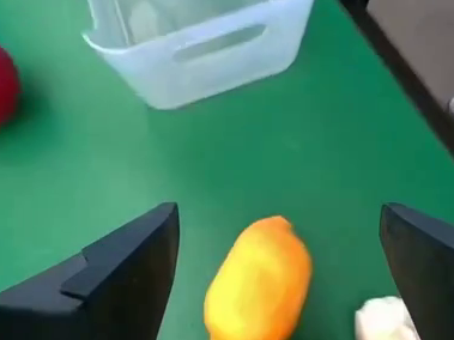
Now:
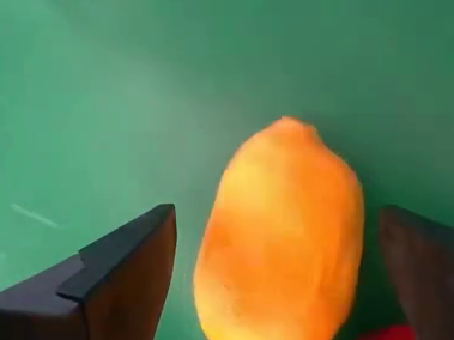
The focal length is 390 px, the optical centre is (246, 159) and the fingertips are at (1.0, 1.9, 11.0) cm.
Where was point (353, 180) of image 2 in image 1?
[308, 255]
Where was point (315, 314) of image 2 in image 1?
[277, 318]
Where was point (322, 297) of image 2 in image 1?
[283, 307]
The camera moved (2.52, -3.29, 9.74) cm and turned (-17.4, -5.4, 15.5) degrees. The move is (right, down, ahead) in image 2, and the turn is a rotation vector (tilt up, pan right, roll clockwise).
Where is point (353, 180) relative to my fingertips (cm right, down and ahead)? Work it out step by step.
Same point in image 1: (308, 255)
Lens distortion: small
Without the rotation = (308, 255) rotated by (17.4, 5.4, -15.5) degrees = (352, 112)
Disparity in y = 112 − 180 = -68 px
Pixels from centre = 112 − 159 = -47 px
Depth = (focal length × move down − pixels from centre × move ahead) ÷ disparity = (390 × (-3.29) − (-47) × 9.74) ÷ (-68) = (-1283.1 − (-457.78)) ÷ (-68) = -825.32 ÷ (-68) = 12.1 cm
Right of the camera = (x − centre x) × depth ÷ focal length = (353 − 246) × 12.1 ÷ 390 = 3.3 cm
Down from the camera = (y − centre y) × depth ÷ focal length = (180 − 159) × 12.1 ÷ 390 = 0.7 cm
From the fingertips = (right, down, depth) − fingertips = (3.3, 0.7, 12.1) − (1.0, 1.9, 11.0) = (2.3, -1.2, 1.1) cm
If I closed now, would that point be between the fingertips? no
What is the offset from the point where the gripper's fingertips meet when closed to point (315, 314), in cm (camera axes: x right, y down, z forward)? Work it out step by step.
Same point in image 1: (277, 318)
Lens distortion: small
Without the rotation = (277, 318) rotated by (17.4, 5.4, -15.5) degrees = (335, 176)
Disparity in y = 176 − 314 = -138 px
Pixels from centre = 176 − 159 = 17 px
Depth = (focal length × move down − pixels from centre × move ahead) ÷ disparity = (390 × (-3.29) − 17 × 9.74) ÷ (-138) = (-1283.1 − 165.58) ÷ (-138) = -1448.68 ÷ (-138) = 10.5 cm
Right of the camera = (x − centre x) × depth ÷ focal length = (315 − 246) × 10.5 ÷ 390 = 1.9 cm
Down from the camera = (y − centre y) × depth ÷ focal length = (314 − 159) × 10.5 ÷ 390 = 4.2 cm
From the fingertips = (right, down, depth) − fingertips = (1.9, 4.2, 10.5) − (1.0, 1.9, 11.0) = (0.9, 2.3, -0.5) cm
If I closed now, would that point be between the fingertips? no
